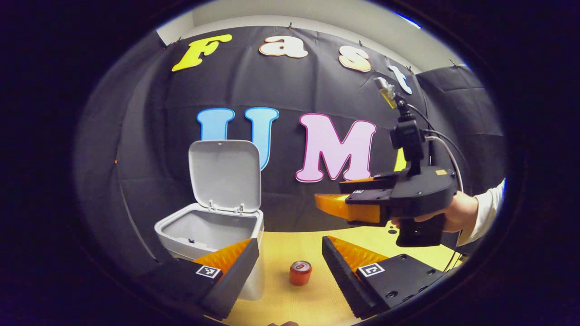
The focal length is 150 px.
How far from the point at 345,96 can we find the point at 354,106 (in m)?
0.067

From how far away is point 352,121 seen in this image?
571 mm

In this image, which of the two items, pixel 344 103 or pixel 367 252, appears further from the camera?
pixel 344 103

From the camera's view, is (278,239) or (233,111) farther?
(278,239)

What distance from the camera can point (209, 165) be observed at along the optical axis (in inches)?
13.16

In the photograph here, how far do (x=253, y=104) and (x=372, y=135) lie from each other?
1.804ft

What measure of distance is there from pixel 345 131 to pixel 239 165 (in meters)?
0.459

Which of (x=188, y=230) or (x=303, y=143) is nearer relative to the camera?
(x=188, y=230)

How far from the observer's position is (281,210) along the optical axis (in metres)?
0.640

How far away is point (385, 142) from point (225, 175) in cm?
70.0

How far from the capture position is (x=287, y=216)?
2.136 ft

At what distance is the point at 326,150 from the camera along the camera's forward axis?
57.9 centimetres

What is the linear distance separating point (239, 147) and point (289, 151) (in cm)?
28.0

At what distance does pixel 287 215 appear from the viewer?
2.131 ft

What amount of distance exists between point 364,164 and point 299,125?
1.171ft

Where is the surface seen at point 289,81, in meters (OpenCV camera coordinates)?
(-0.002, -0.415, 0.527)

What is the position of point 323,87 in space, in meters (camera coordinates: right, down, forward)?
(0.146, -0.394, 0.544)

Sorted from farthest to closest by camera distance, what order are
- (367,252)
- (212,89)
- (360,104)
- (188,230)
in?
1. (360,104)
2. (212,89)
3. (188,230)
4. (367,252)

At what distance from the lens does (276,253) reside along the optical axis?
0.508m

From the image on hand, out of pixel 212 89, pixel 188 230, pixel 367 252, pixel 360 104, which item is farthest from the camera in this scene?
pixel 360 104

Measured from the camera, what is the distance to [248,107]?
0.531 meters

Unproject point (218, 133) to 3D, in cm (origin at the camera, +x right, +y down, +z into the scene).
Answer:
(-29.1, -14.9, 52.7)

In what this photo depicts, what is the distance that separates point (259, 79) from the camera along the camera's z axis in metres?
0.515
